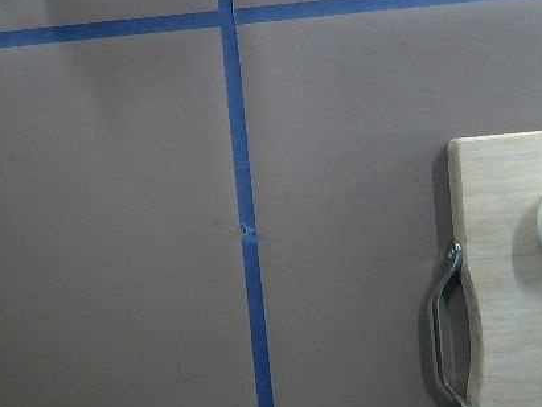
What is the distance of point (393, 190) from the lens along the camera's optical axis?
39.0 centimetres

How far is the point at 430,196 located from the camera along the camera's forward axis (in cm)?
39.2

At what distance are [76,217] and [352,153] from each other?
0.177 m

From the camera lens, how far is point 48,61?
0.374m

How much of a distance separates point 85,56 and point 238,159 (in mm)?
115

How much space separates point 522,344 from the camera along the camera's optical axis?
0.383 meters

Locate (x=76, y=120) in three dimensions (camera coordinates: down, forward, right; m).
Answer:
(-0.051, 0.375, -0.121)

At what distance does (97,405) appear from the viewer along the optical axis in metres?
0.379

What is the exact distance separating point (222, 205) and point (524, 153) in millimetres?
185

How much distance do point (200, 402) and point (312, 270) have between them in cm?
10.9

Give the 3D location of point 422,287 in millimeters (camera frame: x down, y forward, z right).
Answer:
(53, 393, 95)

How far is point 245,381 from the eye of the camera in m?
0.386

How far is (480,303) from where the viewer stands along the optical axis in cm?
38.1

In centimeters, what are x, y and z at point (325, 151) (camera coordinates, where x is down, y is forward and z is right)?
(-3.3, 38.7, 3.4)

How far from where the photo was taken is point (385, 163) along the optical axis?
38.9 cm

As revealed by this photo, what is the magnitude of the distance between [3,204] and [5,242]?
0.024 metres

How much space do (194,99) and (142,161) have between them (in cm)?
5.1

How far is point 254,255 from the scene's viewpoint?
38.5 centimetres
